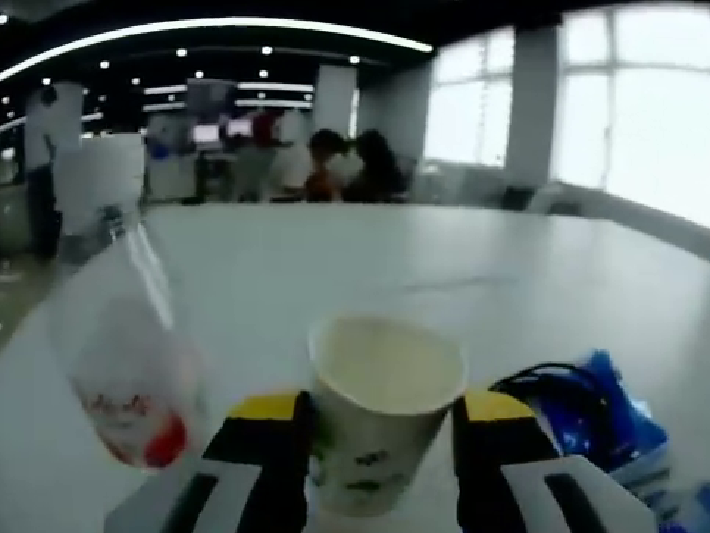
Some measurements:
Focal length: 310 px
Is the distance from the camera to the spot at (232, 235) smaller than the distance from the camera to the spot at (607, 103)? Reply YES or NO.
YES
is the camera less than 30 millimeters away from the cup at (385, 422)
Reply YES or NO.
NO
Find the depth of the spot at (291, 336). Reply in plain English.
The distance between the lens and the spot at (291, 336) is 285 millimeters.
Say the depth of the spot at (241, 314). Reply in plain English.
From where the picture was taken, the spot at (241, 314) is about 312 millimeters away.
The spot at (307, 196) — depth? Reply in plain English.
The spot at (307, 196) sits 2292 millimeters from the camera.
